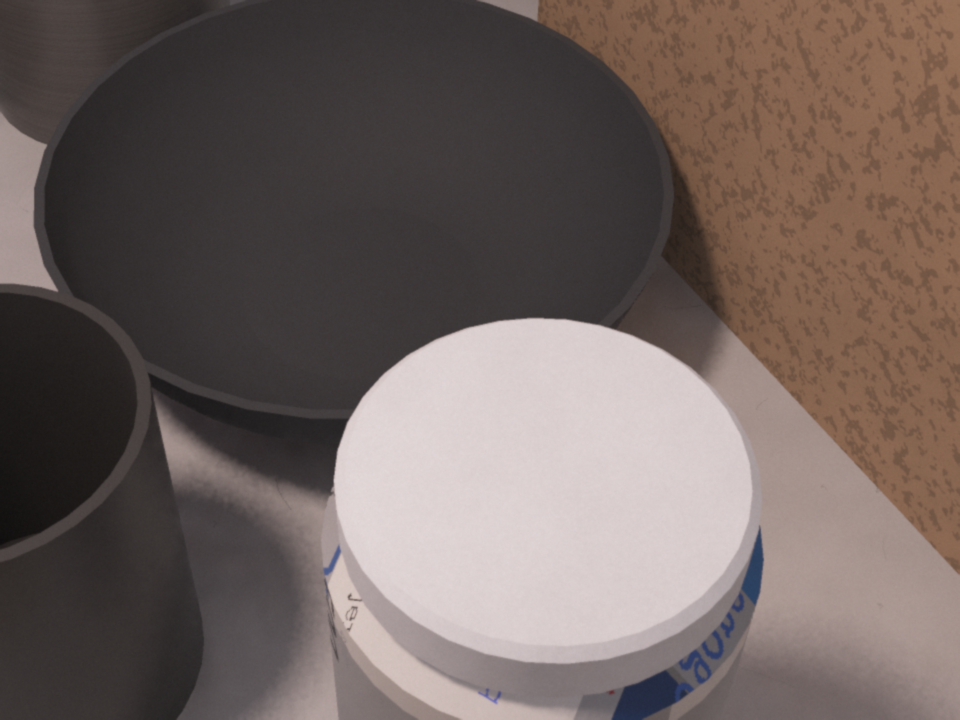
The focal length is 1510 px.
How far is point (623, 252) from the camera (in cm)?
46.4
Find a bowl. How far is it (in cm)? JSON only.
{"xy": [346, 197], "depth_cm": 51.7}
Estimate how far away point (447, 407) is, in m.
0.271
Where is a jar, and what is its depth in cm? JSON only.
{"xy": [541, 533], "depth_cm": 25.4}
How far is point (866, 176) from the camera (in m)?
0.395
